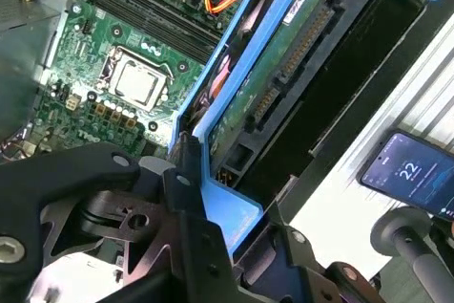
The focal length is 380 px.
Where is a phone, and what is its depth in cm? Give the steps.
Position in the image: (409, 169)
Opposite edges: (413, 206), (438, 147)
Size in the image = √((438 − 413)² + (206 − 147)²) = 64 px
True size ≈ 8.1 cm
Depth = focal length × true size ÷ size in the image = 380 × 8.1 ÷ 64 = 48.1 cm
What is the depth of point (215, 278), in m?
0.08
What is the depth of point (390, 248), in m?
0.53
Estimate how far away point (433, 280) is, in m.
0.45
